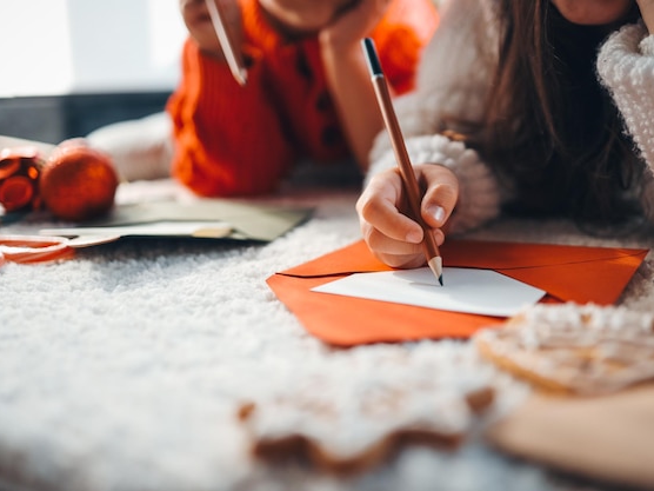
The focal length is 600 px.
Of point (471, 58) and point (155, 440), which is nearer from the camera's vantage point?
point (155, 440)

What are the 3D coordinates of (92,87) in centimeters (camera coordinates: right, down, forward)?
(-50, -34, 129)

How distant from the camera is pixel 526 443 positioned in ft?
0.72

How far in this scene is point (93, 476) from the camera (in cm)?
22

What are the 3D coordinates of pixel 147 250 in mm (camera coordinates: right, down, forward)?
(-161, 4, 544)

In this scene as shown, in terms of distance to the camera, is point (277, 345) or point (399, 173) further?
point (399, 173)

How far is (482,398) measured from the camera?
0.24 meters

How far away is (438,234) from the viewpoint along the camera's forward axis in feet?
1.47

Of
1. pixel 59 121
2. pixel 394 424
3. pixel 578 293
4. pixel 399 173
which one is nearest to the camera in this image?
pixel 394 424

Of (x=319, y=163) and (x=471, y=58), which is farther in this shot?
(x=319, y=163)

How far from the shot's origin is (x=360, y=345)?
0.32 m

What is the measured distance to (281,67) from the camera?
853 mm

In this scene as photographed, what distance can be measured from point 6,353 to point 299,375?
164 millimetres

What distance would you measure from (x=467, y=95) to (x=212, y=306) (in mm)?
393

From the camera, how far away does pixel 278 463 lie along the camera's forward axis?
8.7 inches

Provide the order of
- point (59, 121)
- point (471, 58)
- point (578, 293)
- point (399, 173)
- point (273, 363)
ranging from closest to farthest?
point (273, 363) → point (578, 293) → point (399, 173) → point (471, 58) → point (59, 121)

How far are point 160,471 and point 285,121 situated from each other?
764 millimetres

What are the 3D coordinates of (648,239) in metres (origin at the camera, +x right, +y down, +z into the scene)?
(0.28, -0.01, 0.52)

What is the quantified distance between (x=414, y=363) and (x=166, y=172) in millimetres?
898

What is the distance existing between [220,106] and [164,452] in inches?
26.5

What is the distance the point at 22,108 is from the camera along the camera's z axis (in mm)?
1087

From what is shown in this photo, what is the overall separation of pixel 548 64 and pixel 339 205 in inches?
11.3

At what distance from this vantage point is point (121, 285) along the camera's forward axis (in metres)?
0.44
